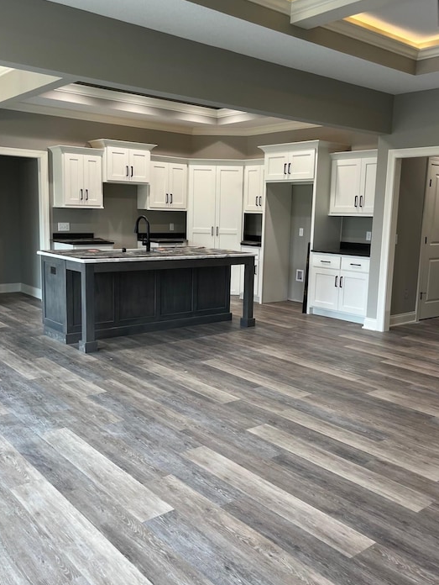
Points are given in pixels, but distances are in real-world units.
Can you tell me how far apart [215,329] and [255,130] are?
401cm

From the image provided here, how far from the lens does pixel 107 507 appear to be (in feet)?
8.18

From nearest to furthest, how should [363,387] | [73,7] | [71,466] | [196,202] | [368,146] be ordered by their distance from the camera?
[71,466], [73,7], [363,387], [368,146], [196,202]

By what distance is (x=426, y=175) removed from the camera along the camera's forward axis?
6689 millimetres

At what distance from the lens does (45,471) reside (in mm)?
2805

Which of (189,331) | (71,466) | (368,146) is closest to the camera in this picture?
(71,466)

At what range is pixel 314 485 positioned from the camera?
275 cm

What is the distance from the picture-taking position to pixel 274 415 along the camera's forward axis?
3.65m

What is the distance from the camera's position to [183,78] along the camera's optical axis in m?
4.16

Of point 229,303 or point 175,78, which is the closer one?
point 175,78

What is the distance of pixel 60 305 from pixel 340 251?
3761 millimetres

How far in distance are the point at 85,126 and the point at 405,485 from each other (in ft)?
22.5

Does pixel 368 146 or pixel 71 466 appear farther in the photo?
pixel 368 146

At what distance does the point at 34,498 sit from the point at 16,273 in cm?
653

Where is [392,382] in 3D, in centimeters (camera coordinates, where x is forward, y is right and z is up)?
(444, 147, -77)

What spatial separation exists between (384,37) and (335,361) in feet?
9.65

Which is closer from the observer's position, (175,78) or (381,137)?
(175,78)

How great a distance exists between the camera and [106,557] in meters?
2.12

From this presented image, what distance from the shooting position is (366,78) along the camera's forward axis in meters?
5.24

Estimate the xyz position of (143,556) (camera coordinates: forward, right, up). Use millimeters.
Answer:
(2138, -312, -1078)

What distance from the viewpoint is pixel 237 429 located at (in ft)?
11.1

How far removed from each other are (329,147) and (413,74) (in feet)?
7.09

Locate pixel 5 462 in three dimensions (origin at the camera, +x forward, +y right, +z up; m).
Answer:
(2.89, -1.18, -0.94)
